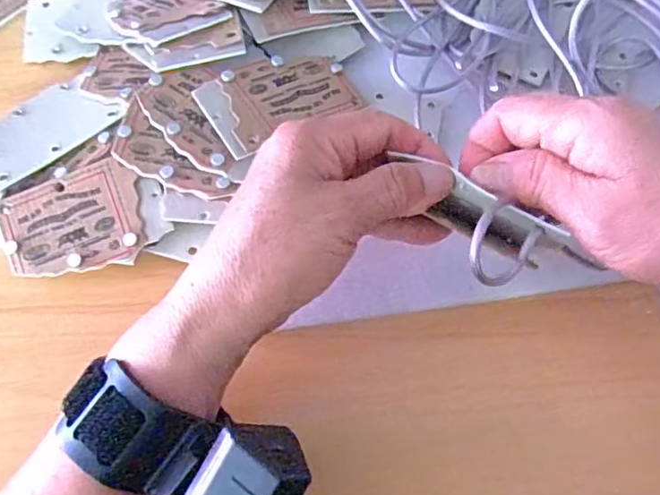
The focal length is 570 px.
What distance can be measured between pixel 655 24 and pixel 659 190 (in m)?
0.194

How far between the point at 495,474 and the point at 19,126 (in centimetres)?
32.1

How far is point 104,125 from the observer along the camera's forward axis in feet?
1.081

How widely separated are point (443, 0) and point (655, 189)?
0.197 m

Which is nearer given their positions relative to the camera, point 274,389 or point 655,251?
point 655,251

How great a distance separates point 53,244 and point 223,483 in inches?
6.69

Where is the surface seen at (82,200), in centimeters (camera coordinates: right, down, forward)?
(-13.1, -2.5, 30.7)

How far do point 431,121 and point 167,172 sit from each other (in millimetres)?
149

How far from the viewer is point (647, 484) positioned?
0.271m

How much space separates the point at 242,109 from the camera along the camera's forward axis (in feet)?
1.011

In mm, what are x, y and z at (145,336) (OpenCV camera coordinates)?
(-70, 34, 217)

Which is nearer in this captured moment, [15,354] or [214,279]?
[214,279]

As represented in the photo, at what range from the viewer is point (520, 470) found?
27.6cm

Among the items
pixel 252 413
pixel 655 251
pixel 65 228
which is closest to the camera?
pixel 655 251

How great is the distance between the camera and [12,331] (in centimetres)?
30.6

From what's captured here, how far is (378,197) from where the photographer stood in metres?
0.229

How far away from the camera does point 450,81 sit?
1.064 feet

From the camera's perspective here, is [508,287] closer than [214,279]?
No

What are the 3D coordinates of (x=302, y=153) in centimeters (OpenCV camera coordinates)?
(-1.1, -3.7, 22.5)

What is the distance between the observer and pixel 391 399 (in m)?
0.287

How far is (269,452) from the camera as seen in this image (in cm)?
20.3

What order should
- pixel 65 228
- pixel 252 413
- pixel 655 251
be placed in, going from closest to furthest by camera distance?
1. pixel 655 251
2. pixel 252 413
3. pixel 65 228

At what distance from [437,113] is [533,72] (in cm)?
6.0
